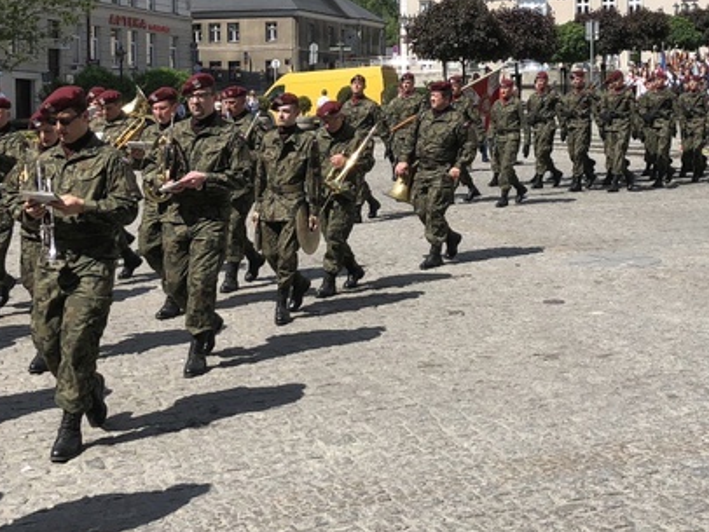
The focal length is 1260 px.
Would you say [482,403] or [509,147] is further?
[509,147]

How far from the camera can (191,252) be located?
8377mm

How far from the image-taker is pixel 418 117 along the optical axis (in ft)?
43.4

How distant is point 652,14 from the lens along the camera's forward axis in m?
64.2

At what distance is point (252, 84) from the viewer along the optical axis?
68.1m

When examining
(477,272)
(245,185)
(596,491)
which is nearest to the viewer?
(596,491)

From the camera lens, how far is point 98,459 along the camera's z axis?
255 inches

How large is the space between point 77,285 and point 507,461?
2416 millimetres

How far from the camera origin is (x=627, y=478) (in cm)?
589

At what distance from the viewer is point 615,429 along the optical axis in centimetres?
671

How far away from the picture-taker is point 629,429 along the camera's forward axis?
6711mm

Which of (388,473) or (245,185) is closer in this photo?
(388,473)

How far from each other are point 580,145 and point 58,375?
50.2ft

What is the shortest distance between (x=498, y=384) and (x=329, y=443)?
5.21 ft

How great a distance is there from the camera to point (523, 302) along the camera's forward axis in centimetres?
1074

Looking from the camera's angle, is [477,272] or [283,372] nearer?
[283,372]

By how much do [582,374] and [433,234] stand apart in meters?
5.03

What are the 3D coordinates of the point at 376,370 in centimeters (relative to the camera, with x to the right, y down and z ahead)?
(14, 68, 830)

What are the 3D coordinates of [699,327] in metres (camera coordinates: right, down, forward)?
(2.56, 0.45, 9.43)

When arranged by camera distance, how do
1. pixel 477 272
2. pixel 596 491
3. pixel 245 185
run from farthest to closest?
pixel 477 272, pixel 245 185, pixel 596 491

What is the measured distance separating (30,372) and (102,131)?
567 centimetres

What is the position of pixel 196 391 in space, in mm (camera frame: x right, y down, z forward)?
(-985, 782, 7867)

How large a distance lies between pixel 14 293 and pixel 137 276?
1.43 meters
